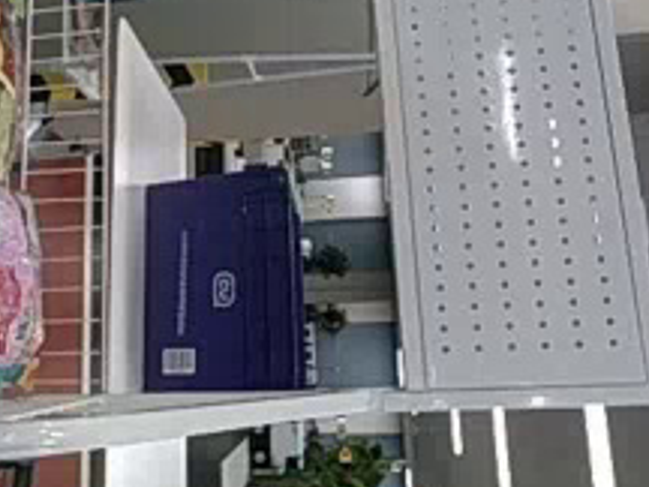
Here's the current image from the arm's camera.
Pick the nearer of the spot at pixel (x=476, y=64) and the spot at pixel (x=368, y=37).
The spot at pixel (x=476, y=64)
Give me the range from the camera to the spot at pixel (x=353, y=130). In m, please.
3.08 meters
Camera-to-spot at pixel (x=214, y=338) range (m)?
1.34 meters
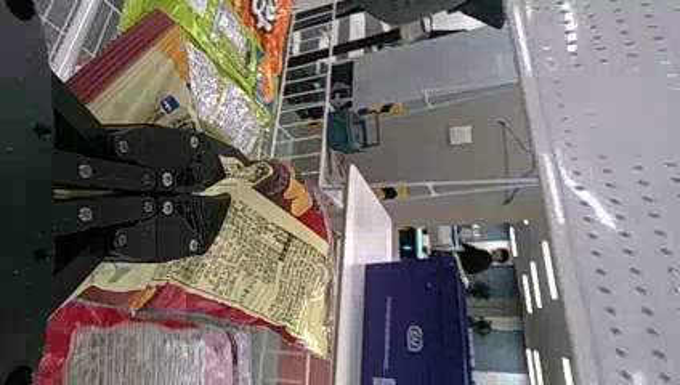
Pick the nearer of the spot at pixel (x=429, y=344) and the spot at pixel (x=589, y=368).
The spot at pixel (x=589, y=368)
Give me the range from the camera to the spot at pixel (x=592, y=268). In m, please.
0.30 meters
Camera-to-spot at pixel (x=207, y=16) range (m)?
0.34 meters
